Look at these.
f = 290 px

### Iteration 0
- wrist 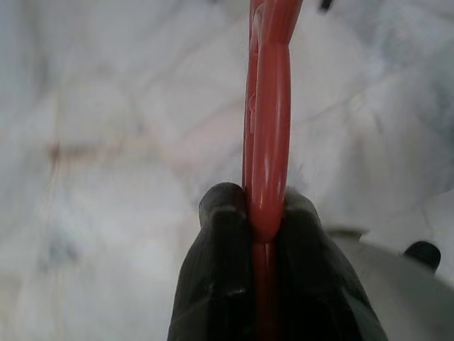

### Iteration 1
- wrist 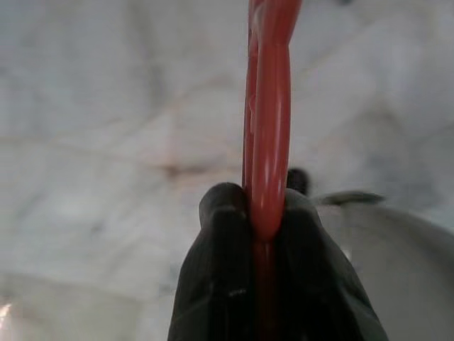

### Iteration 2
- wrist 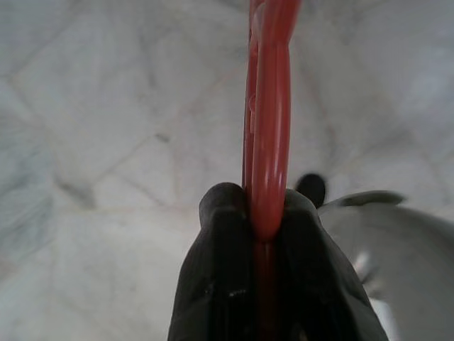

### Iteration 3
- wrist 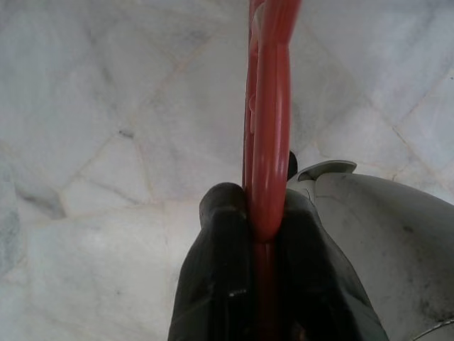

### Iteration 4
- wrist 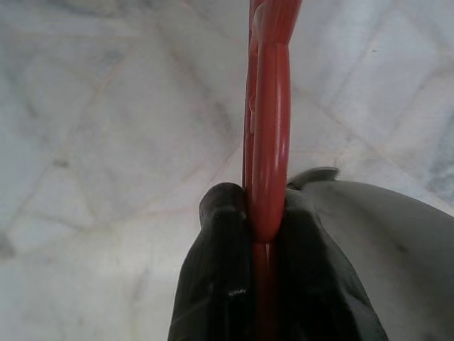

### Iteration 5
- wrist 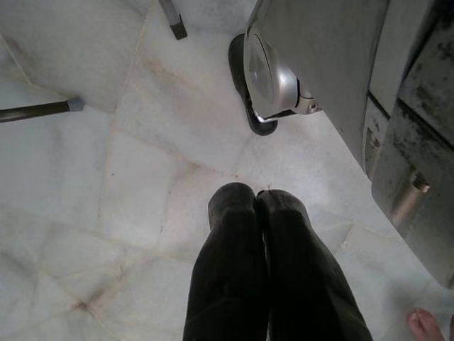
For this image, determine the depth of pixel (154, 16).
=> 52.4 centimetres, roughly.
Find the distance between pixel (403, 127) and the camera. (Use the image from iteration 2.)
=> Somewhere near 60.2 centimetres.
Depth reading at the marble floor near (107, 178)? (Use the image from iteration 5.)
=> Around 62.8 centimetres.
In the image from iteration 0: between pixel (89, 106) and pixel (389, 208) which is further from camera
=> Farther: pixel (89, 106)
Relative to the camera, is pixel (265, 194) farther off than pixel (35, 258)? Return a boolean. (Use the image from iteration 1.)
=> false
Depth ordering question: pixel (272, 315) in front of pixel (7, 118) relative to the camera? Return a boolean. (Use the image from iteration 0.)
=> true
